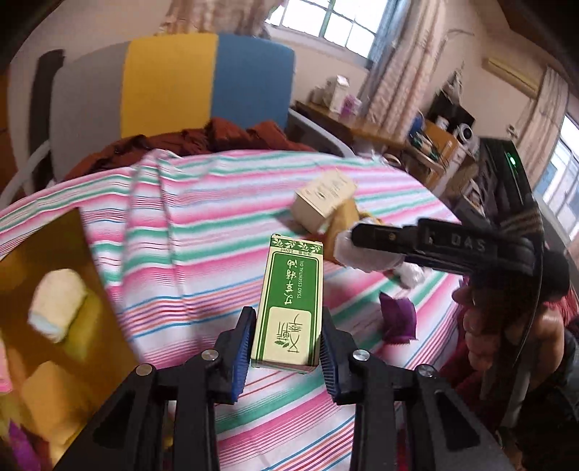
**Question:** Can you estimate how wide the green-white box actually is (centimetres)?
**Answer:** 3.1

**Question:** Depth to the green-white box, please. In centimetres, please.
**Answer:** 9.7

